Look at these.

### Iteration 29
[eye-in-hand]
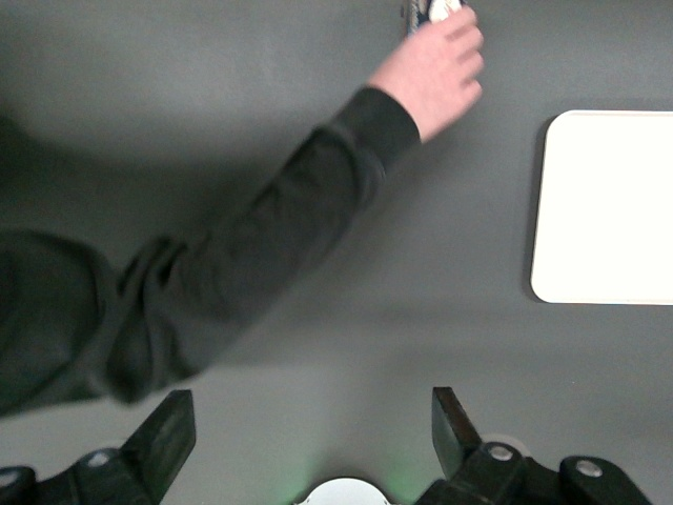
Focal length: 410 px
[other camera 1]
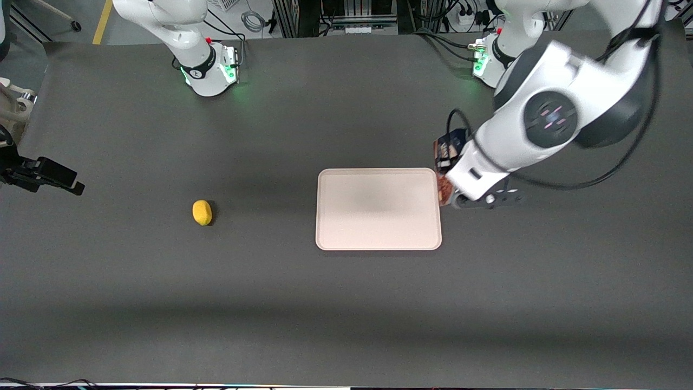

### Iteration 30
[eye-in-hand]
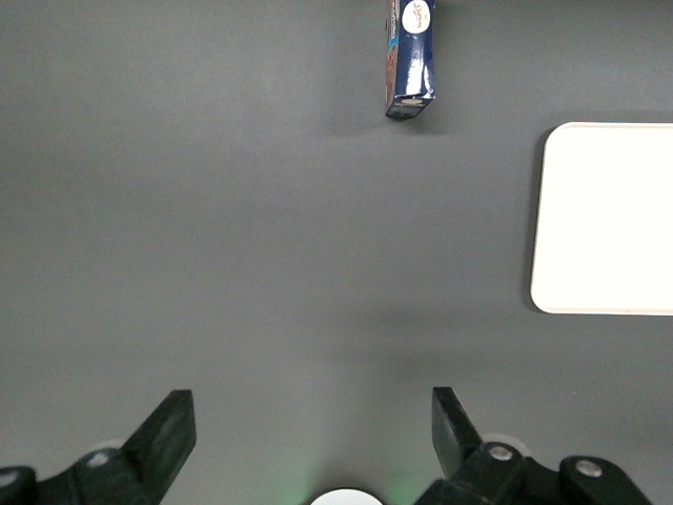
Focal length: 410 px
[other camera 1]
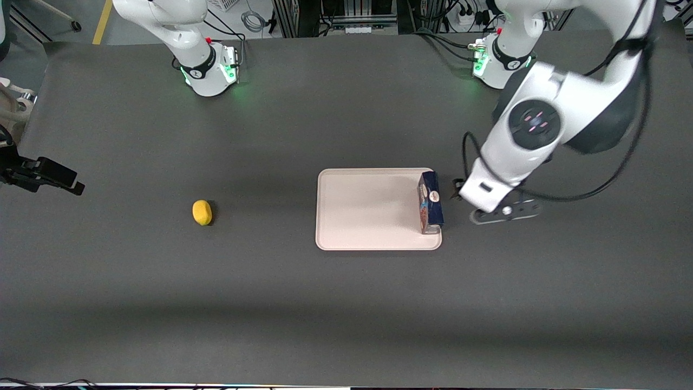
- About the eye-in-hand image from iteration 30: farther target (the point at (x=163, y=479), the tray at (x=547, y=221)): the tray at (x=547, y=221)
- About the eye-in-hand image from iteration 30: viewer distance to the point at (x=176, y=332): 600 millimeters
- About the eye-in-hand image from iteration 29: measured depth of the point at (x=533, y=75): 454 millimeters
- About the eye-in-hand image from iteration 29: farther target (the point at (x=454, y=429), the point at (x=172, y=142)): the point at (x=172, y=142)
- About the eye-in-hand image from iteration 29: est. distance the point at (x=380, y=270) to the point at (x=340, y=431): 289 millimeters
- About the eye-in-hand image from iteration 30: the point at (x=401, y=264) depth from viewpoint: 572 millimeters
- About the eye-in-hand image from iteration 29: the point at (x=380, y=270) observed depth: 541 millimeters
